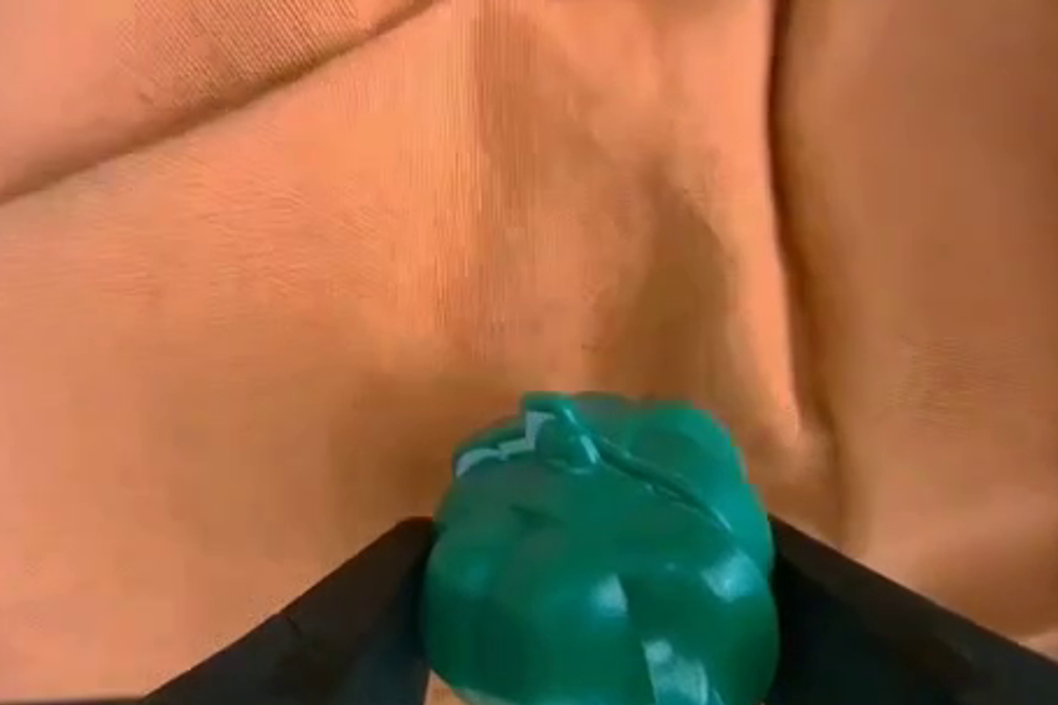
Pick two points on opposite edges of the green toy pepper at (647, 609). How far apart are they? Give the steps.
Physical size ≈ 3.9 cm
Endpoints: (423, 603), (777, 614)
Size in the image = √((777 - 423)² + (614 - 603)²) = 354 px
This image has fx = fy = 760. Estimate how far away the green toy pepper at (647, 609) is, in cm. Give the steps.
Depth = focal length · physical size / size in the image = 760 · 3.9 / 354 = 8.4 cm
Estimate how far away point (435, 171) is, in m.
0.10
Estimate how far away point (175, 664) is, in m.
0.11
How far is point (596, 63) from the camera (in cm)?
9.9
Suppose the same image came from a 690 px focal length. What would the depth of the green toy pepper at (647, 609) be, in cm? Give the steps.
Depth = focal length · physical size / size in the image = 690 · 3.9 / 354 = 7.6 cm
